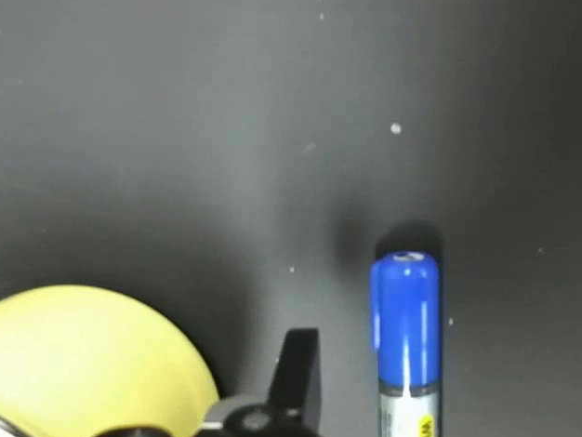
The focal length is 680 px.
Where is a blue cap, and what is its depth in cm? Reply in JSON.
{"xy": [406, 277], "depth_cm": 18.7}
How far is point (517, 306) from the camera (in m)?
0.203
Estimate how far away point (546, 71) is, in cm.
18.6
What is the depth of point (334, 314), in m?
0.207
